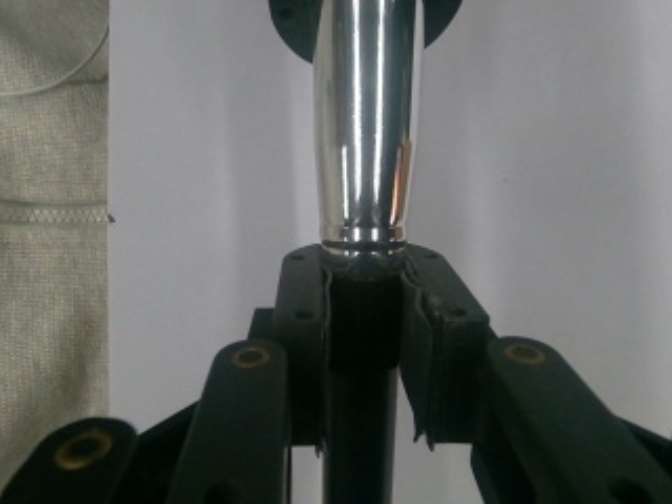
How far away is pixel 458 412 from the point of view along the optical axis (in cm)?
7.6

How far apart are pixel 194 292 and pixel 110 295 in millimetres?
32

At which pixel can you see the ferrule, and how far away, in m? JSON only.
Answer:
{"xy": [364, 137], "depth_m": 0.080}

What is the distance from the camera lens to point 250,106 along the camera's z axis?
16.6 centimetres

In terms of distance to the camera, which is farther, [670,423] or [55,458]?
[670,423]

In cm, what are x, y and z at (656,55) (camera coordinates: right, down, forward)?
(10.9, -6.7, 15.9)

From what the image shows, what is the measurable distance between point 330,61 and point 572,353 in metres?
0.129

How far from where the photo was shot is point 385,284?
8.8cm

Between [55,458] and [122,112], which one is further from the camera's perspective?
[122,112]

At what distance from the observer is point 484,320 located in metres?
0.074

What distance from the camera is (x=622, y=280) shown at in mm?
155

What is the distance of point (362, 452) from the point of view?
0.306 feet

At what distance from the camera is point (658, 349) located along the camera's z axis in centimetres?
15.3

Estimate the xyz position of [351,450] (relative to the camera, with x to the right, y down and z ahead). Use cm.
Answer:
(0.3, 4.0, 9.3)

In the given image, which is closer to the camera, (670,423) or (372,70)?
(372,70)

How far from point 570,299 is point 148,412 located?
0.501ft

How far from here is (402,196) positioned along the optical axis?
8.7 centimetres
